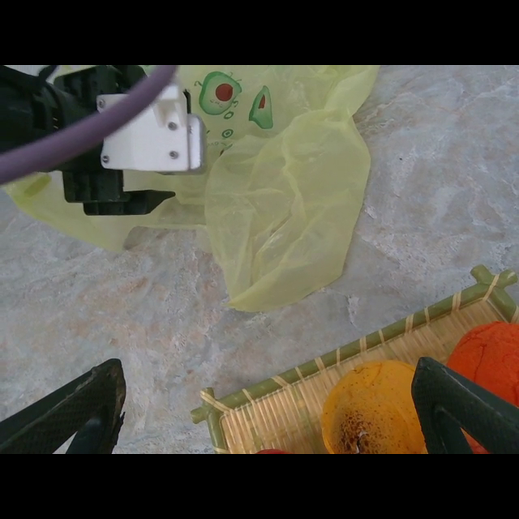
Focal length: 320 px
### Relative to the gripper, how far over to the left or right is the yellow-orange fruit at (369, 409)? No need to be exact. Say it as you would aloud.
Four centimetres to the right.

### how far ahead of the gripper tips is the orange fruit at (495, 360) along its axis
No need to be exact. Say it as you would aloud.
Four centimetres.

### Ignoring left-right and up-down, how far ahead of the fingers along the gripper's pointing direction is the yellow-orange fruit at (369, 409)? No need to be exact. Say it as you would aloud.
Two centimetres.

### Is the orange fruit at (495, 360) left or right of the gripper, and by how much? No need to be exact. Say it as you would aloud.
Eleven centimetres to the right.

